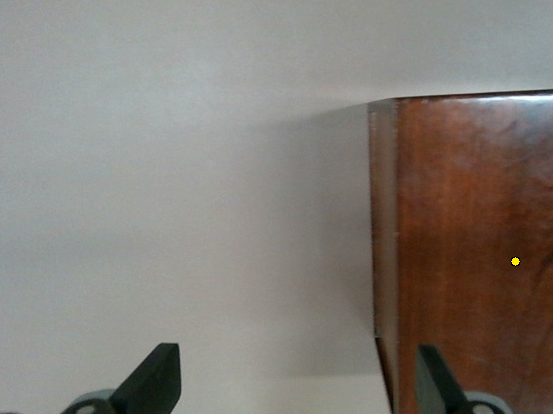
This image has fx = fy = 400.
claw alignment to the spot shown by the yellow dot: right 18 cm; up 0 cm
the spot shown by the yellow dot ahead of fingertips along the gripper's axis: 19 cm
